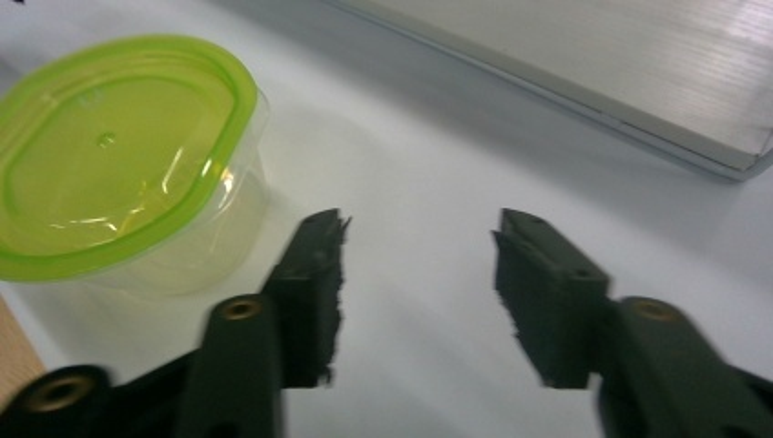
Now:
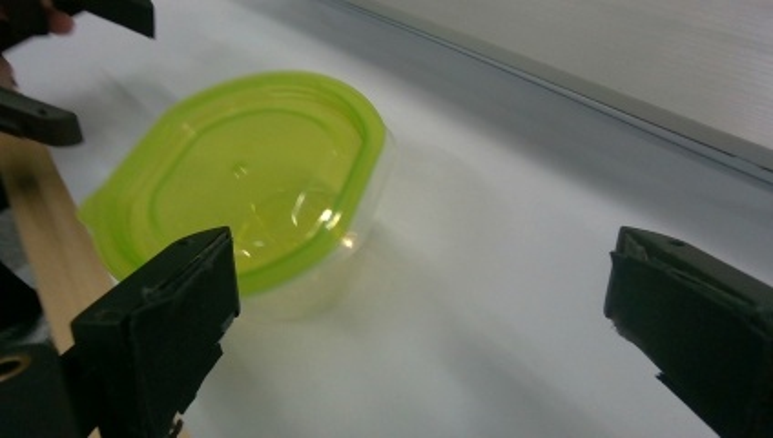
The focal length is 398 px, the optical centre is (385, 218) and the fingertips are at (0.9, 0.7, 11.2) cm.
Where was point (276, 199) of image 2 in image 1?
[145, 169]
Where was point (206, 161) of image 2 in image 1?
[69, 133]
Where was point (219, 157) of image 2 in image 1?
[84, 128]
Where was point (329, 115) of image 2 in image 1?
[204, 80]
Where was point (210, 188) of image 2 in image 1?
[74, 162]
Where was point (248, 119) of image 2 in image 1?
[118, 87]
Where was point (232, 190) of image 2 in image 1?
[98, 162]
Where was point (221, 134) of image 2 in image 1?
[87, 103]
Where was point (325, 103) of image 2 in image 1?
[201, 67]
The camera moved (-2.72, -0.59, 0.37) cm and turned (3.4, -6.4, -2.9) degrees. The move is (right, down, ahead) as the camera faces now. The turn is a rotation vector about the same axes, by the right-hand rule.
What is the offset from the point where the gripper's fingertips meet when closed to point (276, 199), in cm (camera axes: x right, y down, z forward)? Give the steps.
In image 1: (145, 169)
Lens distortion: small
Corrected for the turn = (145, 169) rotated by (-3.4, 6.4, 2.9) degrees = (205, 185)
Shift in x = 205 - 276 = -71 px
Pixels from centre = 205 - 385 = -180 px
Depth = (focal length × move right - pixels from centre × move ahead) / shift = (398 × (-2.72) - (-180) × 0.37) / (-71) = (-1082.56 - (-66.6)) / (-71) = -1015.96 / (-71) = 14.3 cm
Right of the camera = (x - centre x) × depth / focal length = (276 - 385) × 14.3 / 398 = -3.9 cm
Down from the camera = (y - centre y) × depth / focal length = (199 - 218) × 14.3 / 398 = -0.7 cm
Offset = (right, down, depth) - fingertips = (-3.9, -0.7, 14.3) - (0.9, 0.7, 11.2) = (-4.8, -1.4, 3.1) cm
Would closing now pinch that exact spot? no
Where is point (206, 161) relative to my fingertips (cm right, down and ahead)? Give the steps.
In image 1: (69, 133)
Lens distortion: small
Corrected for the turn = (69, 133) rotated by (-3.4, 6.4, 2.9) degrees = (142, 149)
Shift in x = 142 - 206 = -64 px
Pixels from centre = 142 - 385 = -243 px
Depth = (focal length × move right - pixels from centre × move ahead) / shift = (398 × (-2.72) - (-243) × 0.37) / (-64) = (-1082.56 - (-89.91)) / (-64) = -992.65 / (-64) = 15.5 cm
Right of the camera = (x - centre x) × depth / focal length = (206 - 385) × 15.5 / 398 = -7.0 cm
Down from the camera = (y - centre y) × depth / focal length = (161 - 218) × 15.5 / 398 = -2.2 cm
Offset = (right, down, depth) - fingertips = (-7.0, -2.2, 15.5) - (0.9, 0.7, 11.2) = (-7.9, -2.9, 4.3) cm
Would closing now pinch that exact spot? no
